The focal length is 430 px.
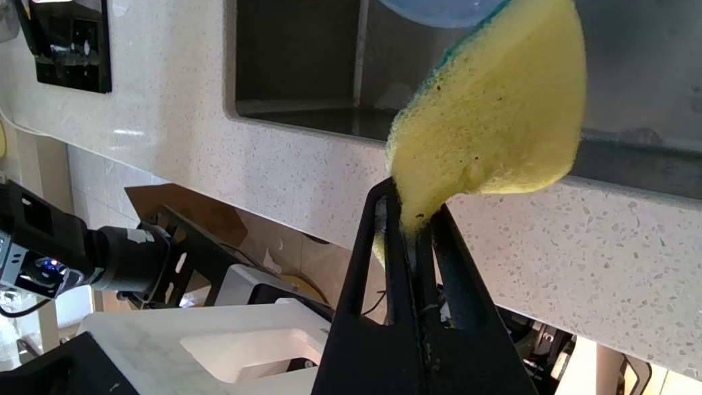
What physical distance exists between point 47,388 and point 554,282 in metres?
0.33

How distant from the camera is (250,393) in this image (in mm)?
278

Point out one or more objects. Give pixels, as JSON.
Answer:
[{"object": "sponge", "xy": [496, 125]}]

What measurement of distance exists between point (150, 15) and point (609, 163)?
56.0 cm

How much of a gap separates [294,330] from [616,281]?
284mm

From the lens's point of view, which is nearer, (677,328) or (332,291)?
(677,328)

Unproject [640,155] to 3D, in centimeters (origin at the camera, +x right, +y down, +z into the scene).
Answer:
(25.8, -3.7, 37.8)

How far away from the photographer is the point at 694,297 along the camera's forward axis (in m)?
0.24

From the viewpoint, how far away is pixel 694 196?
247 millimetres

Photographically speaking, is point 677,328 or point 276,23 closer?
point 677,328

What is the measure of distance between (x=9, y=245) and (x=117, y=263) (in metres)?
0.12

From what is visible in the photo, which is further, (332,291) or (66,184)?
(66,184)

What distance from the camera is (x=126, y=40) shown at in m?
0.62

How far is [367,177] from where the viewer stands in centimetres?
37.9

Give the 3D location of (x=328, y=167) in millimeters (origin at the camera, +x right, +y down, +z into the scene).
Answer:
(-20, -27, 406)

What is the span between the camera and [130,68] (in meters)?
0.62

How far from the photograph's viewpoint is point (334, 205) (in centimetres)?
40.7

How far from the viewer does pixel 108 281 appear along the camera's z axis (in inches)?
21.78
